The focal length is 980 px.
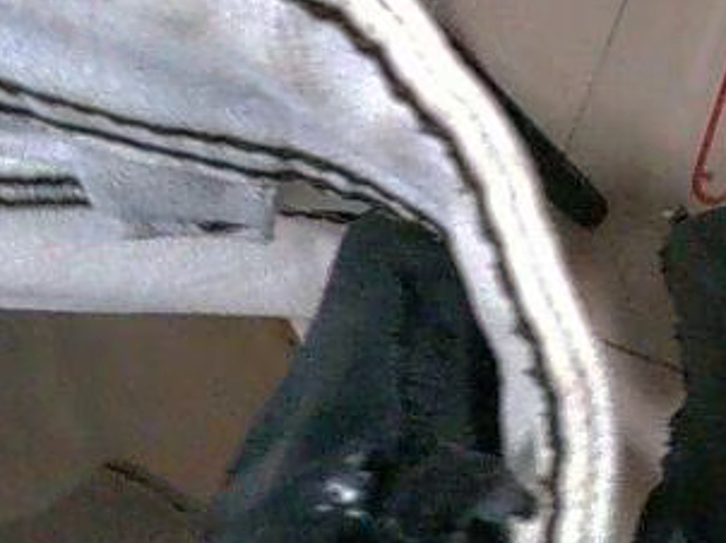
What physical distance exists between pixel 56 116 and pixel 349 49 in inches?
1.69

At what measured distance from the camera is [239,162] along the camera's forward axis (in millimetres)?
98

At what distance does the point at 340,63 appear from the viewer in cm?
7.3

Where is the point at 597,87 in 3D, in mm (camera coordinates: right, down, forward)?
(244, -192, 979)

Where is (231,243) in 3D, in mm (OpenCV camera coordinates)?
(-15, -4, 122)

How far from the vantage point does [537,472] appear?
0.068 m

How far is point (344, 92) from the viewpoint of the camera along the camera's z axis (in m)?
0.075

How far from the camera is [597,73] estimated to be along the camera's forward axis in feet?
3.232

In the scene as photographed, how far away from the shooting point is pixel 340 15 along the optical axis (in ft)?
0.232

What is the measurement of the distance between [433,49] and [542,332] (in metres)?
0.022

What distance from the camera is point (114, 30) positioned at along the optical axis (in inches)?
3.34

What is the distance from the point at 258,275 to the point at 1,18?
1.71 inches

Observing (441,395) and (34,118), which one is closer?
(441,395)

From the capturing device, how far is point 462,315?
0.232ft

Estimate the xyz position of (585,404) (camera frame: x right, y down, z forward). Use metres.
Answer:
(0.015, 0.009, 0.067)

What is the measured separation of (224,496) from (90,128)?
50mm

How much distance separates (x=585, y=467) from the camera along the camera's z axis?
67mm

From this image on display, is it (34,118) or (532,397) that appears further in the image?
(34,118)

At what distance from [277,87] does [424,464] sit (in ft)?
0.111
